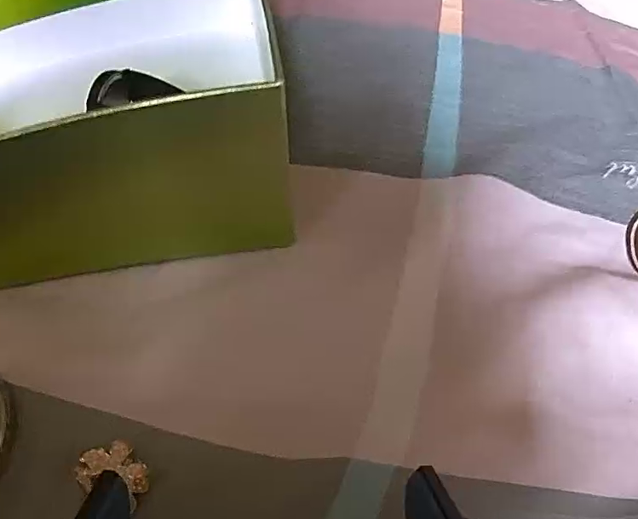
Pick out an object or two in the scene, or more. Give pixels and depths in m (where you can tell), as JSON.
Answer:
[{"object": "patchwork bed sheet", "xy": [534, 319], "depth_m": 0.180}, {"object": "brooch", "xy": [112, 464]}]

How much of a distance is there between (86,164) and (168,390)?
78mm

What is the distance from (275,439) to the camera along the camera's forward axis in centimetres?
15.3

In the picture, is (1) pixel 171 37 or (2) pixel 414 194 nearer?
(2) pixel 414 194

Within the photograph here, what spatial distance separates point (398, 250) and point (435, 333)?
3.9 cm

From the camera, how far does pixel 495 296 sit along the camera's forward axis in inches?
7.36

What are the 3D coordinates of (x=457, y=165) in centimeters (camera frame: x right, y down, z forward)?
(6.4, -4.4, 23.3)

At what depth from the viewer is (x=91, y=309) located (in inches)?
7.23

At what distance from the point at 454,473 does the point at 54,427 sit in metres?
0.132

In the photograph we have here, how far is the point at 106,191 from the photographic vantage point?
164mm

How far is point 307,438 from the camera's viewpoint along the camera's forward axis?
6.03 inches

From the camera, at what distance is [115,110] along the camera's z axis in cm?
14.2

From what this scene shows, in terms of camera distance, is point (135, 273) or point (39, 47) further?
point (39, 47)

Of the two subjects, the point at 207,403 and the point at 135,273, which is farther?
the point at 135,273

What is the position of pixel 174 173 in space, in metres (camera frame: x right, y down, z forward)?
(-0.046, -0.029, 0.165)

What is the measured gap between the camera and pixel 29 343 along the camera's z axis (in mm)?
175

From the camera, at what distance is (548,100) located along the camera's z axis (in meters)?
0.275

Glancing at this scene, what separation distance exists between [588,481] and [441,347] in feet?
0.224
